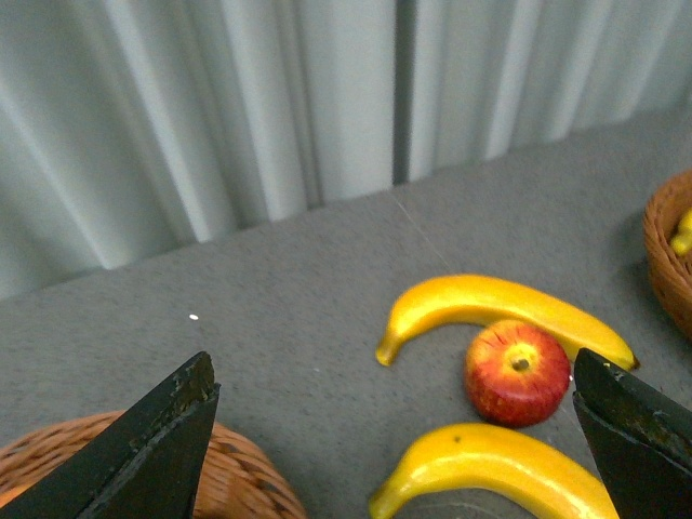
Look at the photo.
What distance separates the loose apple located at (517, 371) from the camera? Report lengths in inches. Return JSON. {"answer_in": 11.0}
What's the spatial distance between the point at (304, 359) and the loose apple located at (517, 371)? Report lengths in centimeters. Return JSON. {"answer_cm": 16.6}
